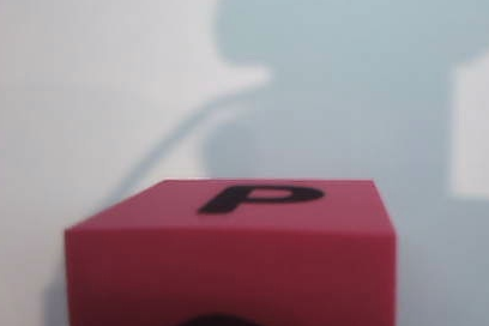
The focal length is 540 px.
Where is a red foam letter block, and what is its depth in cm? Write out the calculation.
Location: (230, 301)
Endpoints: (68, 303), (393, 303)
Size in the image = 393 - 68 = 325 px
True size: about 4.7 cm
Distance from the camera = focal length * true size / size in the image = 540 * 4.7 / 325 = 7.8 cm
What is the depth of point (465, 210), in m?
0.16
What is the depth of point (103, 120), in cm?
16.5
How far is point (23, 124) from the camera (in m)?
0.17
